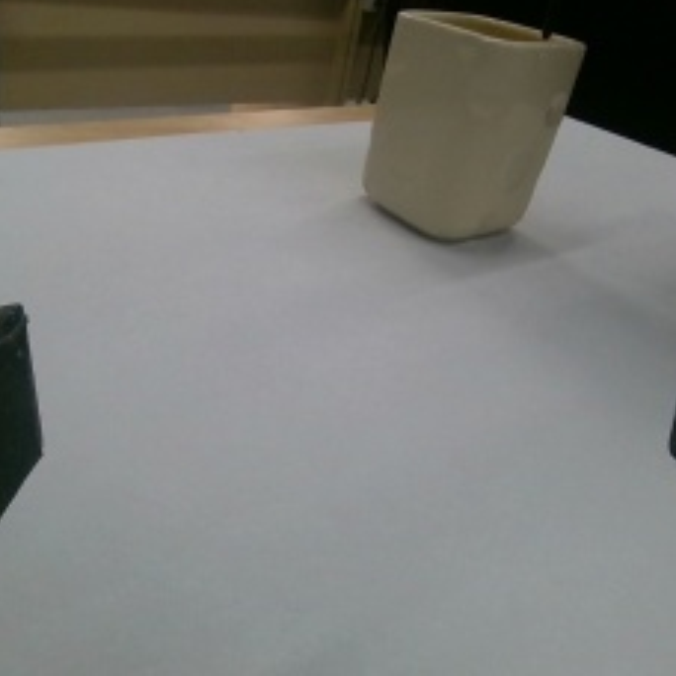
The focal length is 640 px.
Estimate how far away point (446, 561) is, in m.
0.181
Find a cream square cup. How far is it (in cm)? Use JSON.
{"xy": [478, 84], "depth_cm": 30.8}
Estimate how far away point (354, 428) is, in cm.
22.2
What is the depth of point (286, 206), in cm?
37.2
